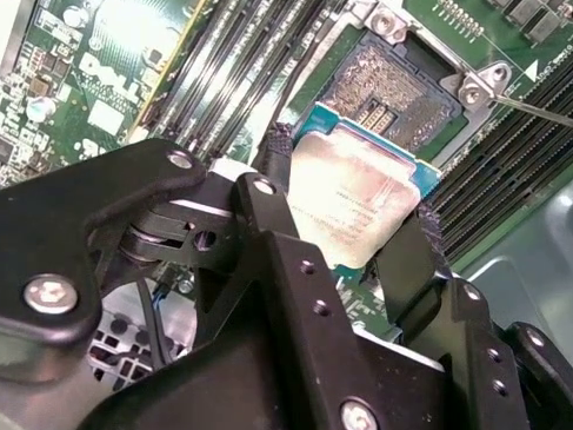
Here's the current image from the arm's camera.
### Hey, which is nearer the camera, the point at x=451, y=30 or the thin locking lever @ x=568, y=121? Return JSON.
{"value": "thin locking lever @ x=568, y=121"}

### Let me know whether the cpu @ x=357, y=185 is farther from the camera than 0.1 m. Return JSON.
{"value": true}

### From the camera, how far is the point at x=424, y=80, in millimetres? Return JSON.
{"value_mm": 186}

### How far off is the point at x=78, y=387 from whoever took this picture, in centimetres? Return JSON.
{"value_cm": 6.3}

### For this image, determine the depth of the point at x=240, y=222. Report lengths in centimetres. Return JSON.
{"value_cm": 10.2}

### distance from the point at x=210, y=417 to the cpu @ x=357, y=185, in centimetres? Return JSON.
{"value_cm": 9.5}

